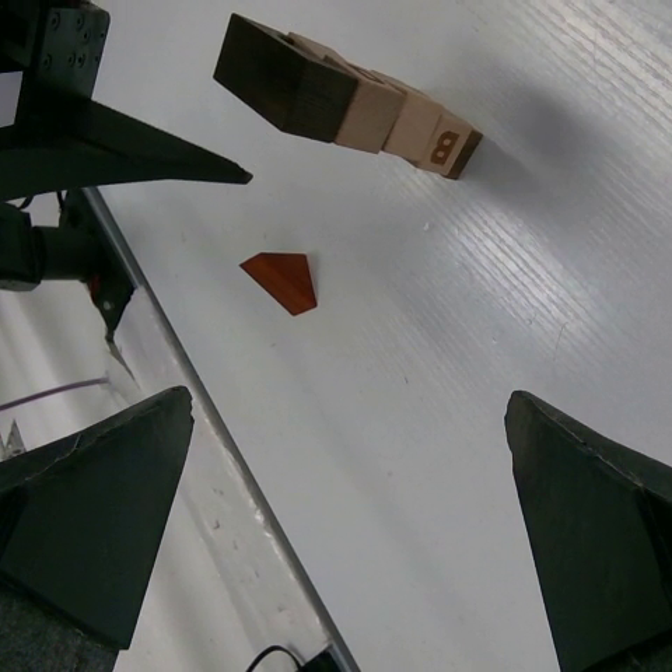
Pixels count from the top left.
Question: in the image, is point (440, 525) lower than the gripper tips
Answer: Yes.

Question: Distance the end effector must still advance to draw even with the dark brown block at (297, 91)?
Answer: 13cm.

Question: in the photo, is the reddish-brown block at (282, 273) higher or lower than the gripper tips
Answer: Higher.

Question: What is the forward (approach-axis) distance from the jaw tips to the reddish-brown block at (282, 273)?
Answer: 21cm.

